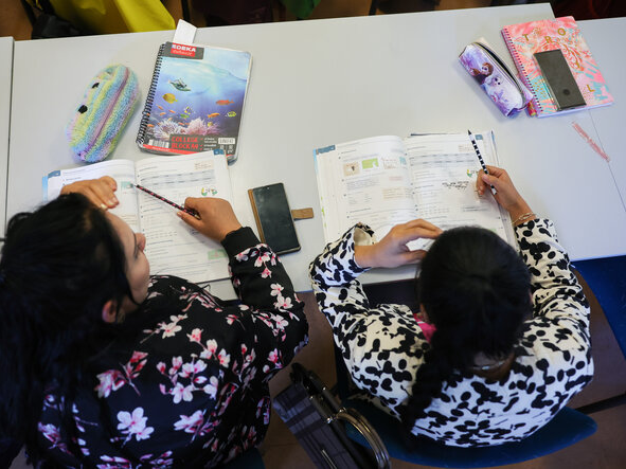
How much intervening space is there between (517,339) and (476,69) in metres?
0.78

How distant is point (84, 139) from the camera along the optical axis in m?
1.06

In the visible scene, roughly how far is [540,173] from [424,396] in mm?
698

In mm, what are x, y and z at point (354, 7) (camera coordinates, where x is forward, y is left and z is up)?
(2276, -204, 1122)

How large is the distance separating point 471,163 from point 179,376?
2.77 ft

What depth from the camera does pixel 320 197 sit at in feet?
3.67

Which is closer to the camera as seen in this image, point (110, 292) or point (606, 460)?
point (110, 292)

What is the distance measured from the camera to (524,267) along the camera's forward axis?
75 centimetres

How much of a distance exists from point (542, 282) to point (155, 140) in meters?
0.98

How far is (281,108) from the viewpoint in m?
1.19

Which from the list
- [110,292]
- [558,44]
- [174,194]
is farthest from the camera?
[558,44]

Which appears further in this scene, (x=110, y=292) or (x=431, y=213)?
(x=431, y=213)

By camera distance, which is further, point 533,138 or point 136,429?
point 533,138

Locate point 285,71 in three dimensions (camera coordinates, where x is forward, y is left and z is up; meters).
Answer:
(1.23, 0.07, 0.44)

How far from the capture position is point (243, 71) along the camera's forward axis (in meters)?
1.21

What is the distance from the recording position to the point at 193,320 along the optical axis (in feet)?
2.69

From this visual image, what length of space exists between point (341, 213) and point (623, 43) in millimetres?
960

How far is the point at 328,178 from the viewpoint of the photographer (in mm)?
1130

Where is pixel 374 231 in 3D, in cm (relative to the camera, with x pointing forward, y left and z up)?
(108, -14, 1)

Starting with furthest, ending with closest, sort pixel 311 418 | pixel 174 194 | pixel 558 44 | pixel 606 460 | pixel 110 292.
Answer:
pixel 606 460 → pixel 558 44 → pixel 174 194 → pixel 311 418 → pixel 110 292

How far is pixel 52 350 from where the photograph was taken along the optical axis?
649 mm

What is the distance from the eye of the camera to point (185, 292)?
3.11 feet

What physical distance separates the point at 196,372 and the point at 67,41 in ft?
3.26
